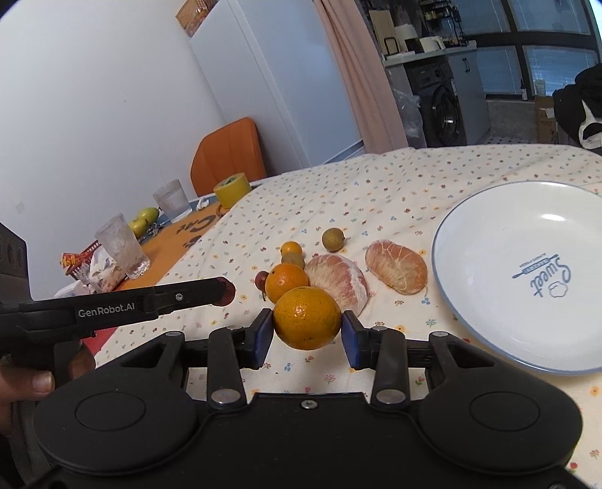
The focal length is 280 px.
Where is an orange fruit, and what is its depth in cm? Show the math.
Position in the image: (306, 315)
Edges: (307, 286), (307, 350)
Span in the image = 350 − 286 = 64 px
Real span ≈ 3.2 cm
Distance = focal length × real span / span in the image = 280 × 3.2 / 64 = 14.0 cm
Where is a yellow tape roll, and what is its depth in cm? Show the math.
Position in the image: (235, 187)
Edges: (218, 199), (248, 181)
Span in the image = √((248 − 218)² + (199 − 181)²) = 35 px
Real span ≈ 7.8 cm
Distance = focal length × real span / span in the image = 280 × 7.8 / 35 = 62.4 cm
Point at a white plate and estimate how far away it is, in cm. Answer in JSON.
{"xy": [517, 253], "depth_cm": 19.9}
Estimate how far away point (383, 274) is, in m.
0.248
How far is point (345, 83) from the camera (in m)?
1.065
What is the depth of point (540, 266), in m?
0.178
